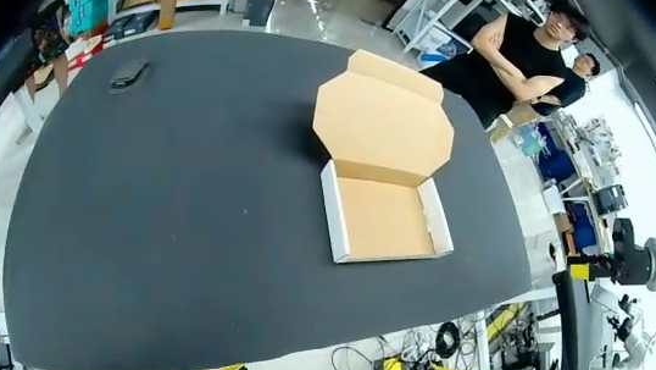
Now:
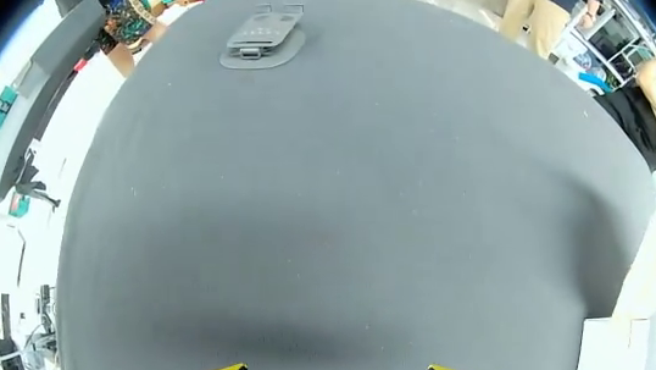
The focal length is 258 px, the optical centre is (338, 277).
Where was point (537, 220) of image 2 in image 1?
[258, 125]
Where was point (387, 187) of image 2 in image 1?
[167, 129]
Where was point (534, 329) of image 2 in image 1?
[257, 175]
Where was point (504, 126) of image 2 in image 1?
[246, 89]
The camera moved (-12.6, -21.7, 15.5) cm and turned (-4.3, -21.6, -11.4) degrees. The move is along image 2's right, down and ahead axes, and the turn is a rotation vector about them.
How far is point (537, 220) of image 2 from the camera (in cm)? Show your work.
Match in image 1: (258, 125)
Lens distortion: too large to triangulate
Estimated depth ≈ 18.0 cm
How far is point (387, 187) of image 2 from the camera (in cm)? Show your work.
Match in image 1: (167, 129)
Lens distortion: too large to triangulate
Estimated depth ≈ 17.1 cm
